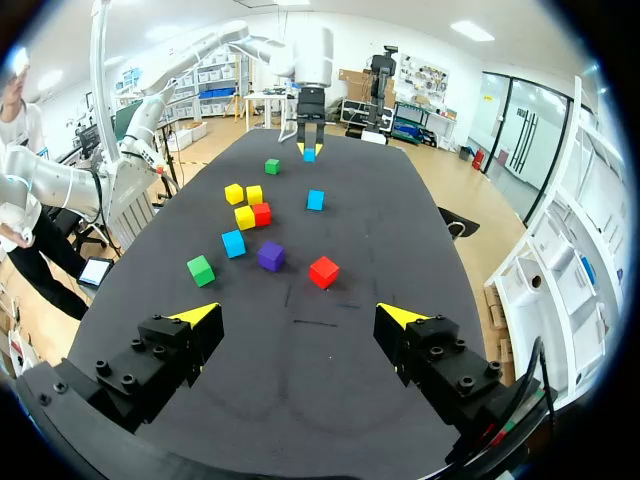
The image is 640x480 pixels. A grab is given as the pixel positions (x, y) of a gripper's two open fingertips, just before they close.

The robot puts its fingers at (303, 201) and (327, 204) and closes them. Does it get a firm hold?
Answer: Yes

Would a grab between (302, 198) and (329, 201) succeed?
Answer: Yes

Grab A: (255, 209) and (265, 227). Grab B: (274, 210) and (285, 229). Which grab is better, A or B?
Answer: A

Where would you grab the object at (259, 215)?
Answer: [[235, 224], [272, 214]]

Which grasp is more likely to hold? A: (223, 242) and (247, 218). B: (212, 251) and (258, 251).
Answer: B

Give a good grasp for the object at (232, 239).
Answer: [[220, 252], [249, 243]]

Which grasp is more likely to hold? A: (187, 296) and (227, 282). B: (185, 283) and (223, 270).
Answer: B

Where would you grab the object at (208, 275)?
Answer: [[189, 282], [217, 267]]

